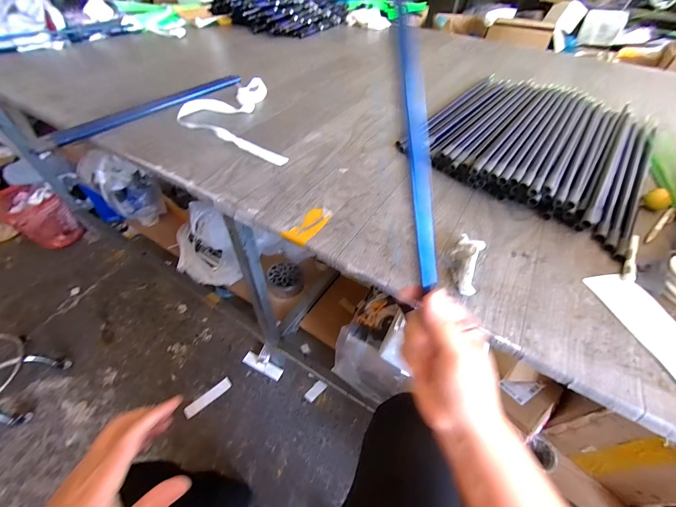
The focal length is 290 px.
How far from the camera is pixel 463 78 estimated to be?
3.138 feet

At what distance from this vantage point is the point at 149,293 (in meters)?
1.25

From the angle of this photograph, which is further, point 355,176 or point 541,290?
point 355,176

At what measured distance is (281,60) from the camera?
3.494ft

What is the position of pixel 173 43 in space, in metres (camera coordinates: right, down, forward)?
(-0.690, -0.882, 1.227)

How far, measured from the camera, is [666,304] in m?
0.39

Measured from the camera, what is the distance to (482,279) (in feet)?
1.33

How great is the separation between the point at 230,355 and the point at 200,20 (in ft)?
4.74

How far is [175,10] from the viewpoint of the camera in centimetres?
132.7

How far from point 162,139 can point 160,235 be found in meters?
0.91

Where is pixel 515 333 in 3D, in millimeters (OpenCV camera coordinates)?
(214, 97, 354)

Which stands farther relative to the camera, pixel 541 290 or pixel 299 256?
pixel 299 256

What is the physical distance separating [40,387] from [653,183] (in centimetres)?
178.4

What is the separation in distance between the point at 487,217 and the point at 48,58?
1410 mm

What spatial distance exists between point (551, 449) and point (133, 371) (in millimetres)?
1347

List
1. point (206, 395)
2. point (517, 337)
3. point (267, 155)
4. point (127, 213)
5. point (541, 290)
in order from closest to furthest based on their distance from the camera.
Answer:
point (517, 337)
point (541, 290)
point (267, 155)
point (206, 395)
point (127, 213)

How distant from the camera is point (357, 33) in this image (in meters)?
1.39

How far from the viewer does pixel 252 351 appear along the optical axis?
3.678 ft

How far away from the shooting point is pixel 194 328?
1.18m

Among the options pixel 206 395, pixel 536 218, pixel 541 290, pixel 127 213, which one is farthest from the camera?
pixel 127 213

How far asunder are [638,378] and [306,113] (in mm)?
784

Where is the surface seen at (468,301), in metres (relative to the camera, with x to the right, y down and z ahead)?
(0.171, 0.062, 0.383)

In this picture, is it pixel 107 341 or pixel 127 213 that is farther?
pixel 127 213
